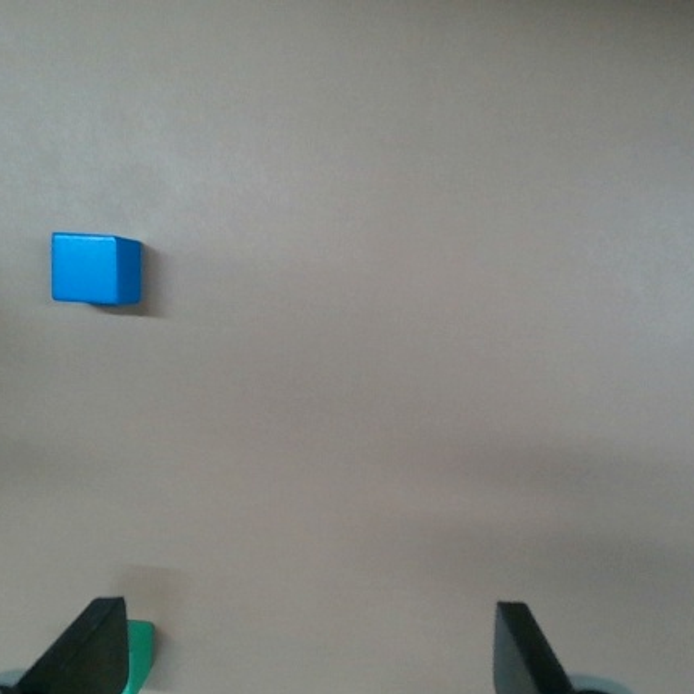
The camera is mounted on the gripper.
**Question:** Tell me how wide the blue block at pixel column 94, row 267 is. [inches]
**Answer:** Close to 2.5 inches.

